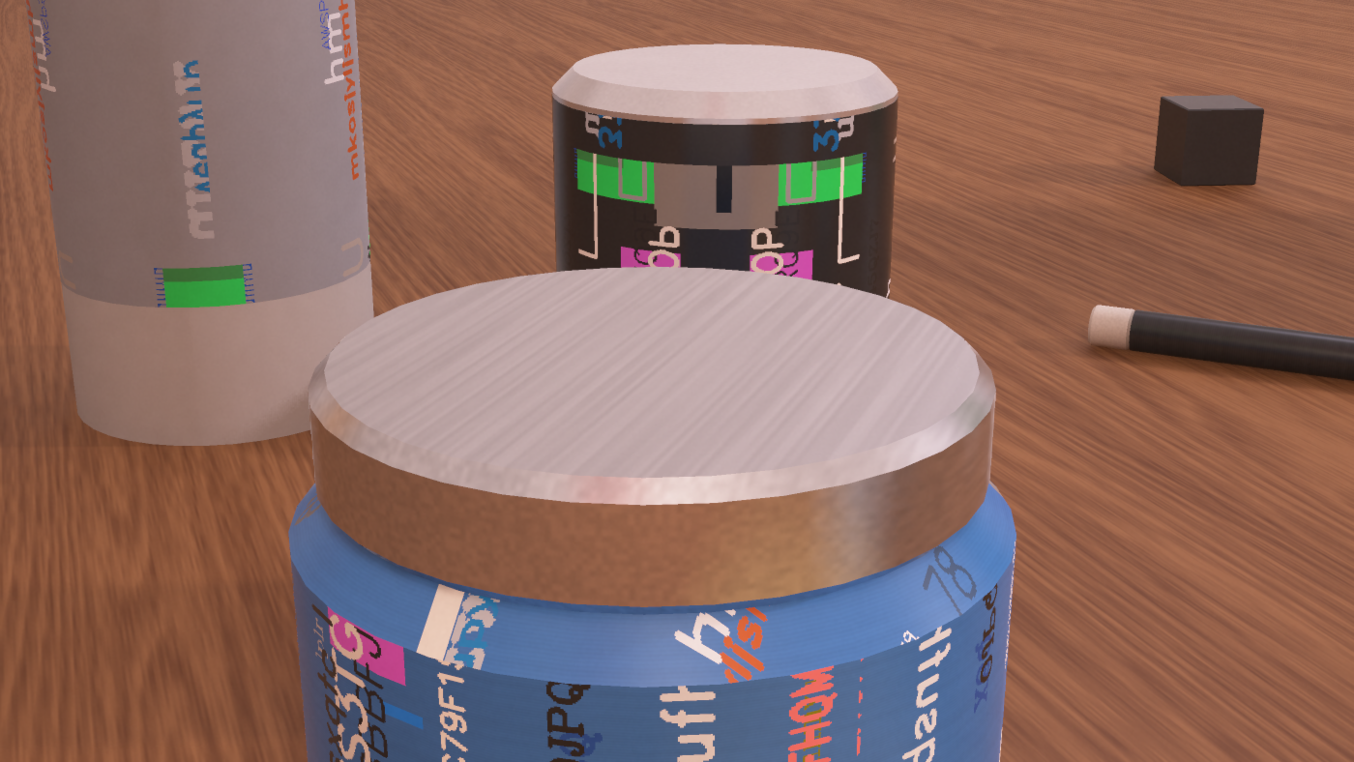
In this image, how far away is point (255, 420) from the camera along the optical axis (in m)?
0.468

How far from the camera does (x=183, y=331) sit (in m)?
0.456

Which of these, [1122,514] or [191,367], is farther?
[191,367]

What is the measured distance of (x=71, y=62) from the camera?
1.438 feet

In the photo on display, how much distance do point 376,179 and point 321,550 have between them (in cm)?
61.4

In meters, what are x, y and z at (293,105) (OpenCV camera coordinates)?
(-0.102, -0.073, 0.450)

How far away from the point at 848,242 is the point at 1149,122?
66.2 cm

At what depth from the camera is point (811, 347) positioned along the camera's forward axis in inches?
7.98

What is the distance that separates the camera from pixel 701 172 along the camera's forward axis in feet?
0.969

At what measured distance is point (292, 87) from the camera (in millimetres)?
448

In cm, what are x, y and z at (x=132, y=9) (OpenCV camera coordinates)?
(-13.8, -9.4, 42.7)

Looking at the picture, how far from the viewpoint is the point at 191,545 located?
40.5 centimetres

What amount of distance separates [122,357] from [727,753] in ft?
1.100

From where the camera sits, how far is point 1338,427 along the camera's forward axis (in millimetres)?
481

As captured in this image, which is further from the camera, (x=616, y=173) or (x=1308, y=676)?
(x=1308, y=676)

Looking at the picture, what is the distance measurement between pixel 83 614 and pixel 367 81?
0.716 m

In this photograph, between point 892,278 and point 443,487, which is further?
point 892,278
